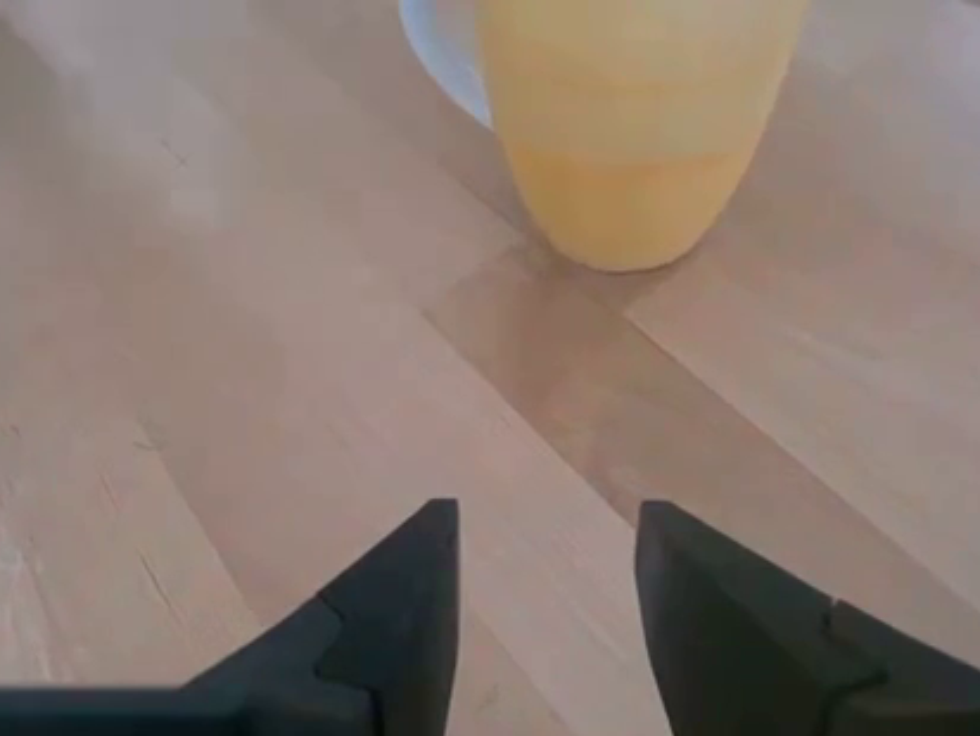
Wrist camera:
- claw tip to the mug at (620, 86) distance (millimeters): 125
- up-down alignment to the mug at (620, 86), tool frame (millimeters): up by 67
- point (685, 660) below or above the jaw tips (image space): below
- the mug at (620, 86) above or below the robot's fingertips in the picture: above
